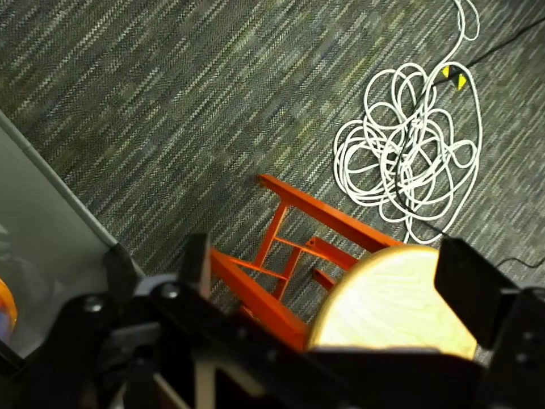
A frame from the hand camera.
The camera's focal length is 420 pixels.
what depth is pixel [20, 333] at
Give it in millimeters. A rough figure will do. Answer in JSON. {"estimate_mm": 1073}
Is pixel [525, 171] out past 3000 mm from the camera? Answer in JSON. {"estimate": false}
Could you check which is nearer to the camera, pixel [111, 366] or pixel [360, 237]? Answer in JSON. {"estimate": "pixel [111, 366]"}
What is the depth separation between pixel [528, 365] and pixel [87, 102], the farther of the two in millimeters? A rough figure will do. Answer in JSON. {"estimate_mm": 929}
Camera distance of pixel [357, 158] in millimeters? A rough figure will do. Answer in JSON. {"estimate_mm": 1425}
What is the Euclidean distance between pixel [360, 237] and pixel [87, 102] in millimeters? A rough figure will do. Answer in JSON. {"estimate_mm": 734}
